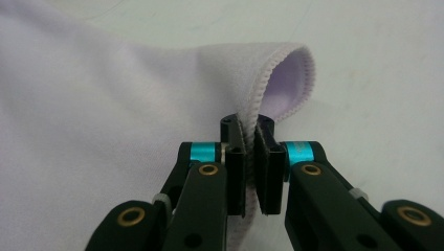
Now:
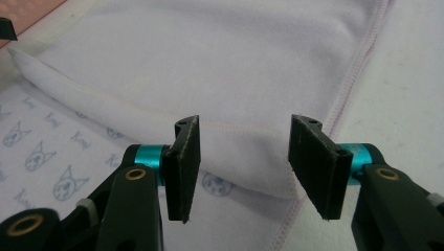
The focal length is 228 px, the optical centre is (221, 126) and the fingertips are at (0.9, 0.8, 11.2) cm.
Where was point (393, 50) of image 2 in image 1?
[355, 71]
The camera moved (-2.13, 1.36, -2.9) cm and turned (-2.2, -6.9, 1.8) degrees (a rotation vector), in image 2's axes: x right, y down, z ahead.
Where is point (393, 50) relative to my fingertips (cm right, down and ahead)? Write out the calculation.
Same point in image 1: (355, 71)
Lens distortion: small
Without the rotation = (355, 71) rotated by (2.2, 6.9, -1.8) degrees = (395, 51)
Parallax in x = 395 - 393 = 2 px, too small to triangulate
Depth by eye: about 18.0 cm
Right of the camera = (x - centre x) * depth / focal length = (393 - 221) * 18.0 / 228 = 13.6 cm
Down from the camera = (y - centre y) * depth / focal length = (50 - 126) * 18.0 / 228 = -6.0 cm
From the fingertips = (right, down, depth) - fingertips = (13.6, -6.0, 18.0) - (0.9, 0.8, 11.2) = (12.7, -6.8, 6.8) cm
Between the fingers? no
